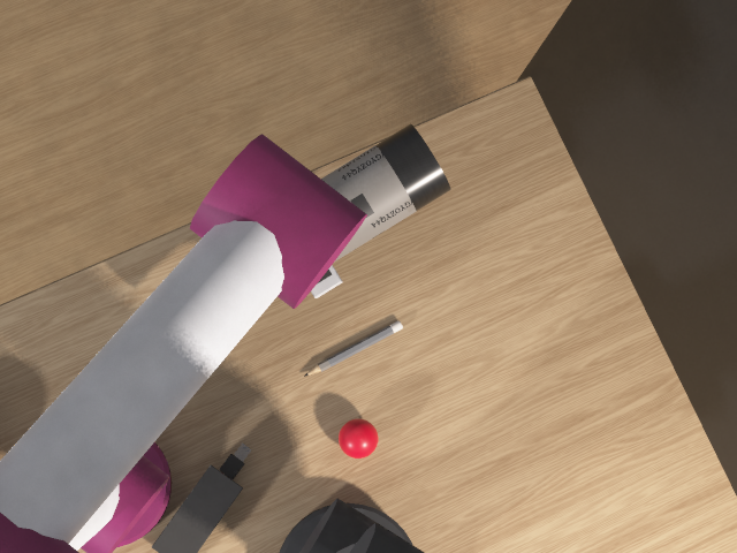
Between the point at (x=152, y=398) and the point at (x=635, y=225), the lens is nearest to the point at (x=152, y=398).
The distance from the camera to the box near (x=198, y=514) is 4 feet.
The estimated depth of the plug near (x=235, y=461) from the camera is 4 feet.
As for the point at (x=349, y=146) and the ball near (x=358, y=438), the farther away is the point at (x=349, y=146).
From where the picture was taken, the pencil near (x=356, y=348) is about 4 feet away.
